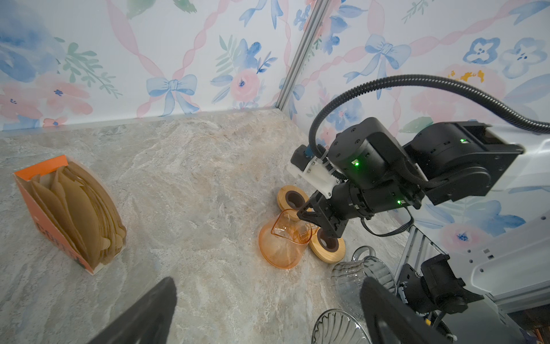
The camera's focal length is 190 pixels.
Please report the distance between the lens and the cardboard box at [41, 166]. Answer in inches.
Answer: around 9.9 inches
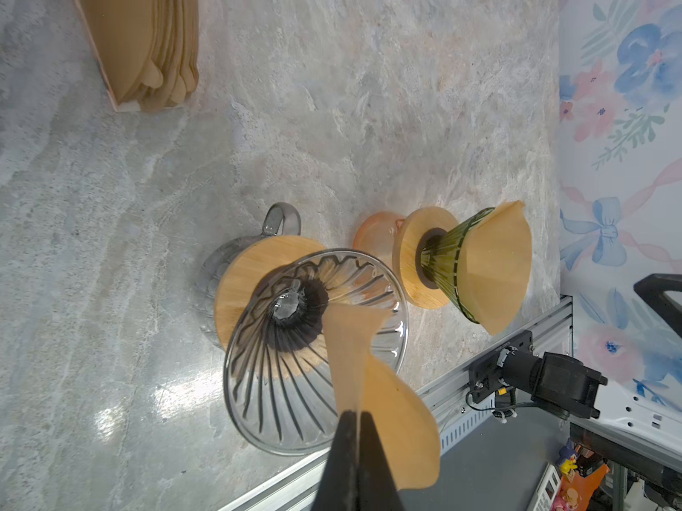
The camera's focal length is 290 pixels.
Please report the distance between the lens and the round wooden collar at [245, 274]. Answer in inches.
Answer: around 7.7 inches
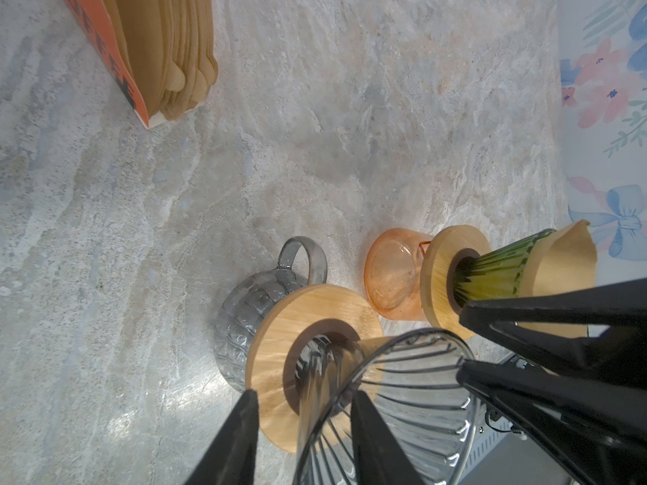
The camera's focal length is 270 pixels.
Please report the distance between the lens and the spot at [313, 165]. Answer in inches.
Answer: around 11.5 inches
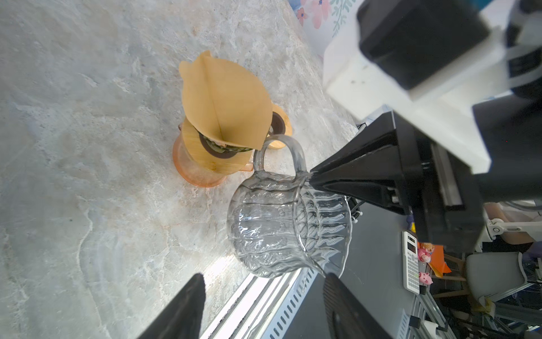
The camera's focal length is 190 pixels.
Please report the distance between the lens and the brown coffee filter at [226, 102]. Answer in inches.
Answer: around 8.6 inches
